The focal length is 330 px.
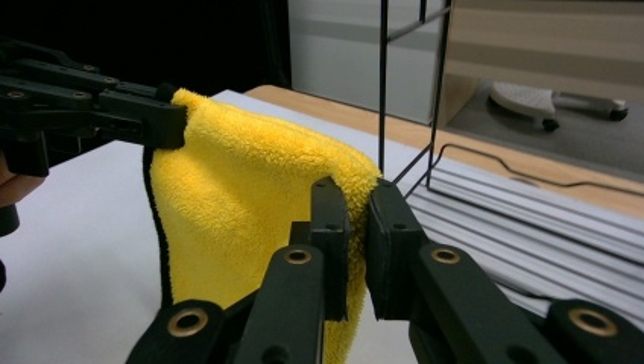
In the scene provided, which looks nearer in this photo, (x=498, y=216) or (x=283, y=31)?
(x=498, y=216)

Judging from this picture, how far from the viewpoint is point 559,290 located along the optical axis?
10.52 inches

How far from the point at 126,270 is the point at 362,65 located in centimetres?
151.9

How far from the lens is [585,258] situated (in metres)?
0.288

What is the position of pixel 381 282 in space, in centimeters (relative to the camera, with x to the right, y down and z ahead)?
(1.4, 2.4, 7.8)

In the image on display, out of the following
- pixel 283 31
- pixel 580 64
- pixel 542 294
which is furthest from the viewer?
pixel 283 31

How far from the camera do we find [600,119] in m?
1.613

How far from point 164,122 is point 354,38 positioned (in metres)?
1.583

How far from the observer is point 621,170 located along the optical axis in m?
1.305

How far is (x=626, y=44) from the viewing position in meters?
1.024

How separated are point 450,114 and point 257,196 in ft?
5.724

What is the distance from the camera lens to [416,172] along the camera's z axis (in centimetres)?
40.9

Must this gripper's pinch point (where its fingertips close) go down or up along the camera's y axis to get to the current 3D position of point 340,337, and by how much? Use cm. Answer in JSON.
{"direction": "down", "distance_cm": 4.1}

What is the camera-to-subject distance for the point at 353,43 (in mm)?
1602

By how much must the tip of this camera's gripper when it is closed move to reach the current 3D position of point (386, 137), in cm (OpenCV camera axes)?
(9.2, -7.6, 40.1)

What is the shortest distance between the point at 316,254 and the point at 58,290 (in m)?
0.357

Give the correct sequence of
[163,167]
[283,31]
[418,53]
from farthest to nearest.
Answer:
[283,31] > [418,53] > [163,167]

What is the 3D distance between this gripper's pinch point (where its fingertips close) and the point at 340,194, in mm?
20

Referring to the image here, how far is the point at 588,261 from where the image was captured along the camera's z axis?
0.285m

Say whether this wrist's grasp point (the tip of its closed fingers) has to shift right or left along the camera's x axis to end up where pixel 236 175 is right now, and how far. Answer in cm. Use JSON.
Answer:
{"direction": "left", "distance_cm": 4.8}

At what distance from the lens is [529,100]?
160.5cm

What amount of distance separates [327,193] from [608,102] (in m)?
2.087

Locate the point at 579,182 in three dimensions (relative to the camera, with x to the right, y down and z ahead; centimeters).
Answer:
(30.1, 0.1, 38.2)

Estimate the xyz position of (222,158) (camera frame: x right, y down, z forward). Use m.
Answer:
(-0.047, -0.011, 0.157)

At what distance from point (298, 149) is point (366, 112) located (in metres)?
0.484

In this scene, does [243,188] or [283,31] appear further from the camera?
[283,31]

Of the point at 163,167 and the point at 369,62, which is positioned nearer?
the point at 163,167
